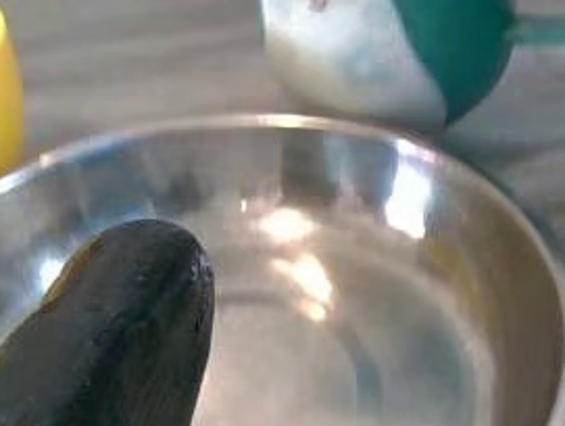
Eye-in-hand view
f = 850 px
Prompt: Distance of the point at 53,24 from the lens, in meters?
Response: 0.385 meters

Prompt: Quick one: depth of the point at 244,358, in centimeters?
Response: 20.8 centimeters

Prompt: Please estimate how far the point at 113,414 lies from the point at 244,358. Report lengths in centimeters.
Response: 13.7 centimeters

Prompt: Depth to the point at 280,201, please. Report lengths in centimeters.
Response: 23.2 centimeters

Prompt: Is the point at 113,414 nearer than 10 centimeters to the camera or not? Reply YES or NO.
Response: YES

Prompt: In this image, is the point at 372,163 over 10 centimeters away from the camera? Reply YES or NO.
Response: YES

